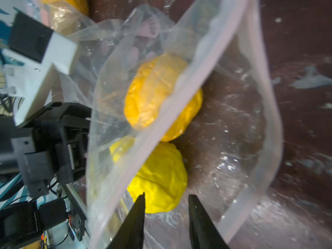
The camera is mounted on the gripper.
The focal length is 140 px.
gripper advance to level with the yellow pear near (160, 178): 2.8 centimeters
